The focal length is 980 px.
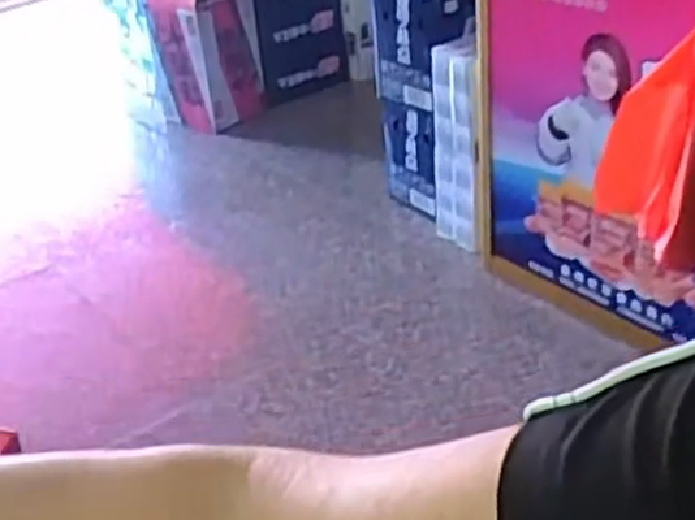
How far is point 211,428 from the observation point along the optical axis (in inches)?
66.45

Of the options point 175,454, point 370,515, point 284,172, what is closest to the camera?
point 370,515

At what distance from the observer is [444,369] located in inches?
69.16

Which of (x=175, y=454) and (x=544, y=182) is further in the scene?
(x=544, y=182)

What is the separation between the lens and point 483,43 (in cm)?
183.5

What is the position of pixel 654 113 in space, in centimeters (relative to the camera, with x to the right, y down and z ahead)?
(43.6, -20.8, 141.1)

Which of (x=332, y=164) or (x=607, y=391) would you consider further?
(x=332, y=164)

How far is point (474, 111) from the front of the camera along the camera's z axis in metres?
1.942

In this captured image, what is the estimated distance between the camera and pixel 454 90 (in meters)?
1.974

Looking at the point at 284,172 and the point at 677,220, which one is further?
the point at 284,172

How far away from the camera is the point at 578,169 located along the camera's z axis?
171.8 cm

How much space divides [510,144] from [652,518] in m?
1.686

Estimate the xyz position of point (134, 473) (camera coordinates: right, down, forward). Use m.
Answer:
(-0.074, 0.074, 0.334)

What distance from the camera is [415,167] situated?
2296 millimetres

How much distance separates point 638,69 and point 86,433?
110.8cm

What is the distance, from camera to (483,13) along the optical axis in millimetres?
1811

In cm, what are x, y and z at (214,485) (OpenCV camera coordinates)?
(-4.5, 7.6, 32.7)

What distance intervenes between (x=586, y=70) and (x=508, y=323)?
0.516 metres

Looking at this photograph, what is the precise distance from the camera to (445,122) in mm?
2025

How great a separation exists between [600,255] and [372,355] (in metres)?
0.452

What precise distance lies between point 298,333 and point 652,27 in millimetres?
854

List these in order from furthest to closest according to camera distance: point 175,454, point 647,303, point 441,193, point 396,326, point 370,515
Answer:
point 441,193 > point 396,326 > point 647,303 > point 175,454 > point 370,515

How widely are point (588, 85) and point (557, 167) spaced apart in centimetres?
18.4
